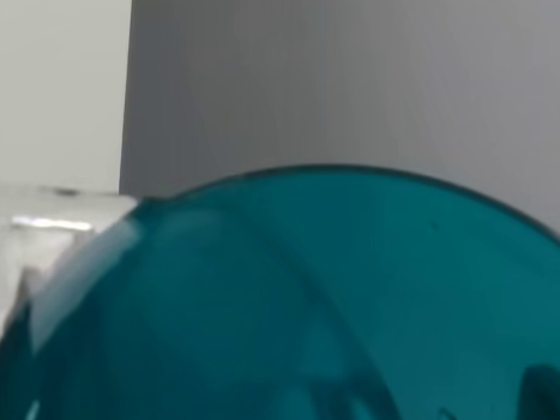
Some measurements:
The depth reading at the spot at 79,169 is 27.5 cm.
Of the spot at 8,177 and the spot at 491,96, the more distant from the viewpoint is the spot at 491,96.
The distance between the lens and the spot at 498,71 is 35.9 cm.
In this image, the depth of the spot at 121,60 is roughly 29.4 cm.
